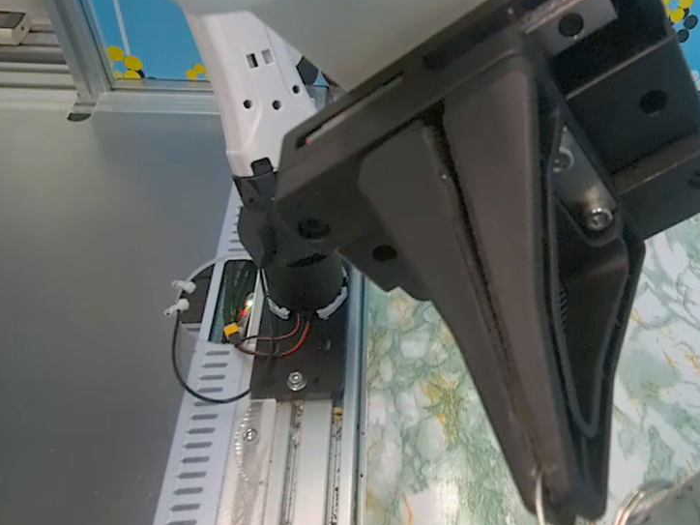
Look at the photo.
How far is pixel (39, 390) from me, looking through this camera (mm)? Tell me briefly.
I'd say 566 millimeters.

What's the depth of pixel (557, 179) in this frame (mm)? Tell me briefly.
143 millimeters, roughly.

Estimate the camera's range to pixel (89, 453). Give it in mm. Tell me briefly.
Depth: 525 millimeters.

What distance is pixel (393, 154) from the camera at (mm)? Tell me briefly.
That's 150 millimeters.

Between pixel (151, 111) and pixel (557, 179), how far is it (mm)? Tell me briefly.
Best guess: 716 millimeters.

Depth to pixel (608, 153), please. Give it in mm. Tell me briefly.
About 155 millimeters from the camera.

